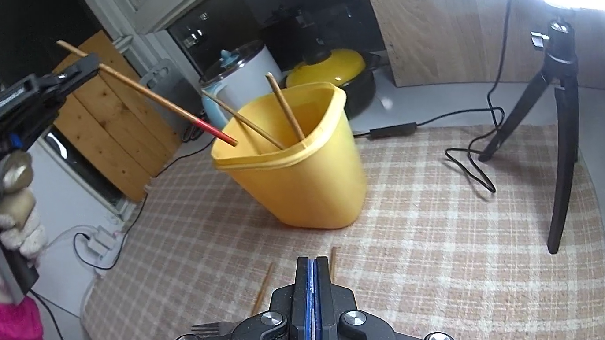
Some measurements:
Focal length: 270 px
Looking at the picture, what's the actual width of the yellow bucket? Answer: ~13.3 centimetres
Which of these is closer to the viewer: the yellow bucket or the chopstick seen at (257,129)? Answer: The yellow bucket
